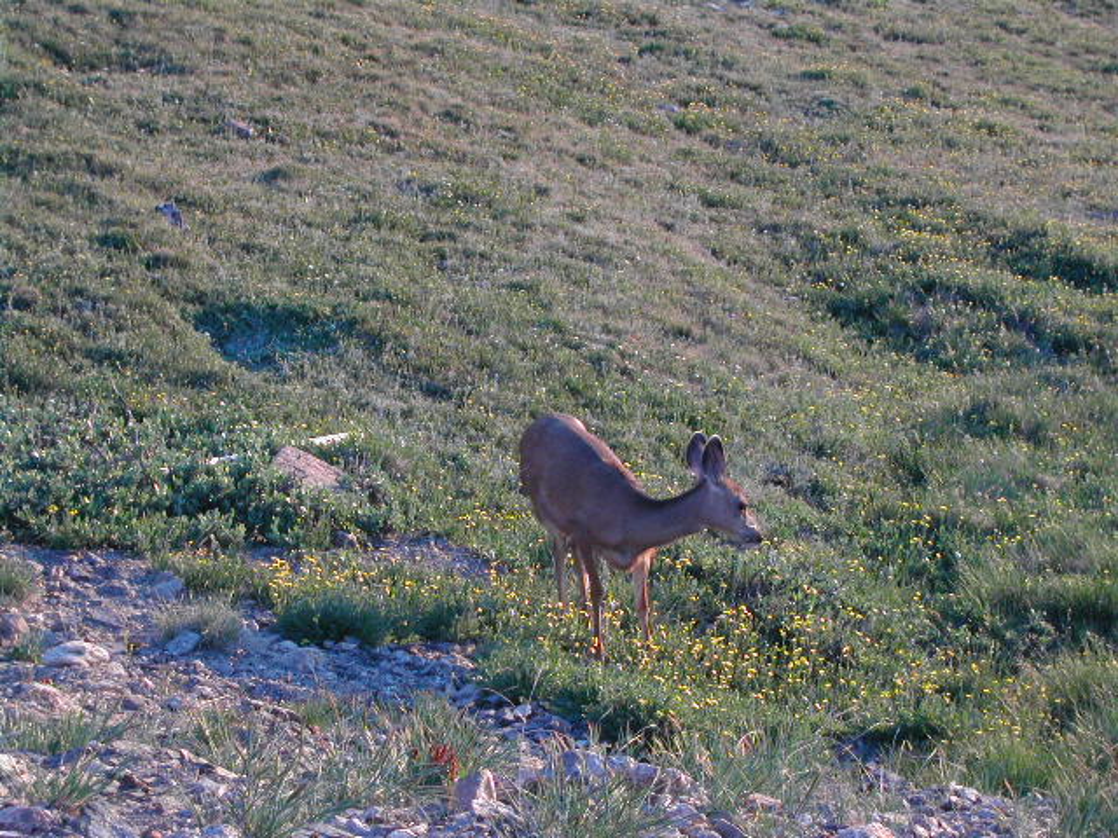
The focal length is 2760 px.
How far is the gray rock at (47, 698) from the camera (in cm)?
1321.9
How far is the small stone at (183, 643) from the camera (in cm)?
1583.6
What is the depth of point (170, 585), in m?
17.562
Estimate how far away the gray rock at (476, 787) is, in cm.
1132.0
